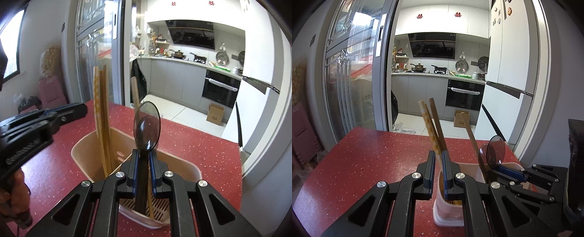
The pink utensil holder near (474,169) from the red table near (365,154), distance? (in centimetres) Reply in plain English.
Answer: 34.9 cm or so.
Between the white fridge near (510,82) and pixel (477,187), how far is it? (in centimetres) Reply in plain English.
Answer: Around 68.3 cm.
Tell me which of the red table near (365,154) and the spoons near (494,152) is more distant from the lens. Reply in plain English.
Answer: The red table is further away.
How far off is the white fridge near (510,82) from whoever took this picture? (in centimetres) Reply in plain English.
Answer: I'd say 53.5 cm.
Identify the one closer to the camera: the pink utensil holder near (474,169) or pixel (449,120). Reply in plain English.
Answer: Pretty sure it's the pink utensil holder near (474,169).
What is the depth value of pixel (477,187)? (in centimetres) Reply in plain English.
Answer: Approximately 6.2 cm.
